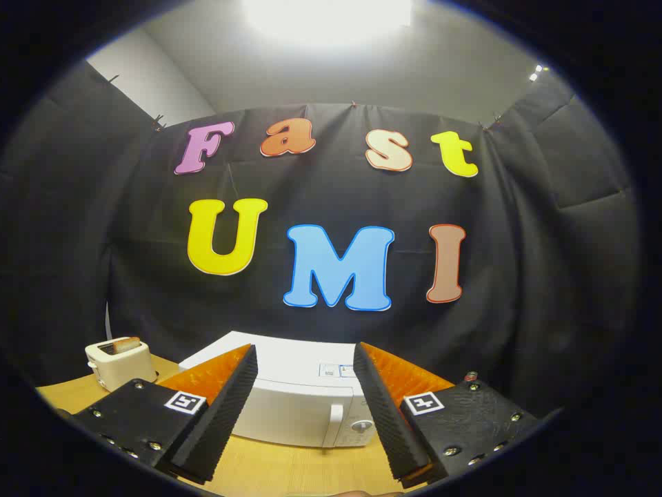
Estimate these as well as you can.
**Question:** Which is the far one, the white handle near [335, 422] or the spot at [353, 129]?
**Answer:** the spot at [353, 129]

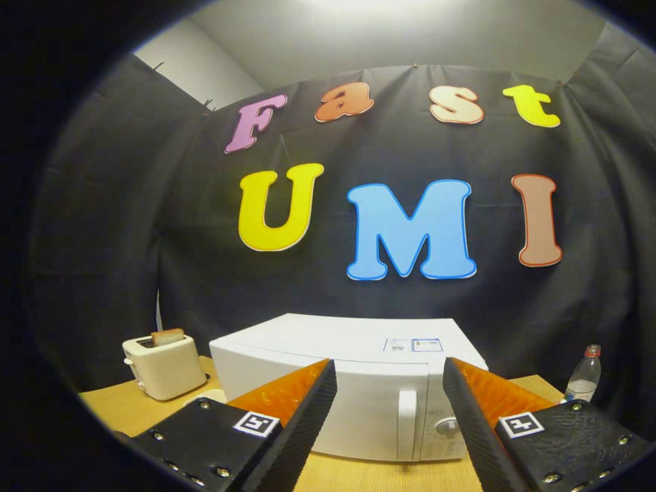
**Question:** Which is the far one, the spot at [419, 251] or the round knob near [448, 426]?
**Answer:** the spot at [419, 251]

